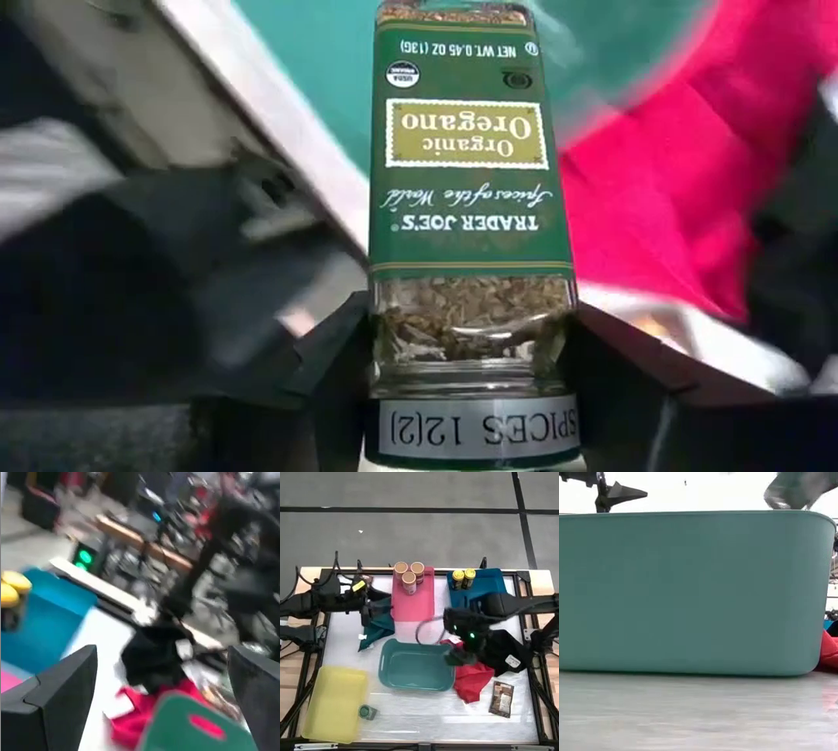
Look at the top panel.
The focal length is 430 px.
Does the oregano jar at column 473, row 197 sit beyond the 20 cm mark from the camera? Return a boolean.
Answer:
False
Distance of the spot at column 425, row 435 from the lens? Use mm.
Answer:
Around 71 mm
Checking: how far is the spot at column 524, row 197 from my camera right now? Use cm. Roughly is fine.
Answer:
Around 9 cm
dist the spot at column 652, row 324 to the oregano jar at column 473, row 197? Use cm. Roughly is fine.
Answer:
Around 30 cm
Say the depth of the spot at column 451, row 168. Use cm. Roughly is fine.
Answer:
Around 9 cm
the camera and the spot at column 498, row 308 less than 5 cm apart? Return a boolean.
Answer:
False
